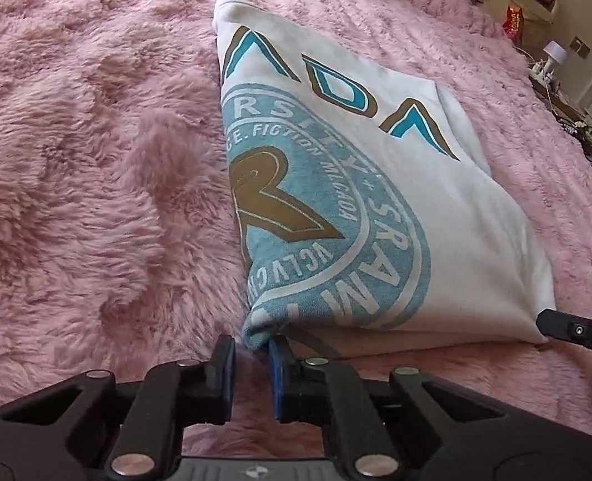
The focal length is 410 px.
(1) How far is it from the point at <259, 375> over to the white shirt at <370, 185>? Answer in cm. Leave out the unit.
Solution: 12.3
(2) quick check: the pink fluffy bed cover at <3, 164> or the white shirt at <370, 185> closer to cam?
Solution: pink fluffy bed cover
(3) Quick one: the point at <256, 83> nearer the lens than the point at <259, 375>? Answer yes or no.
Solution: no
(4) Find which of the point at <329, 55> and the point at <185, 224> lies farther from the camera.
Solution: point at <329, 55>
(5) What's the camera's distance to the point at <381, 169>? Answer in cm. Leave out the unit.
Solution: 25.2
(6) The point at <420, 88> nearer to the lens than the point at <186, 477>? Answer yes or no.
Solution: no
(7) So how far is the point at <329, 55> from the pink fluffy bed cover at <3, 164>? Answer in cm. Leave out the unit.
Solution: 32.0
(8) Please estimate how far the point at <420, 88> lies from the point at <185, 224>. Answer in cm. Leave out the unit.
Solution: 30.8
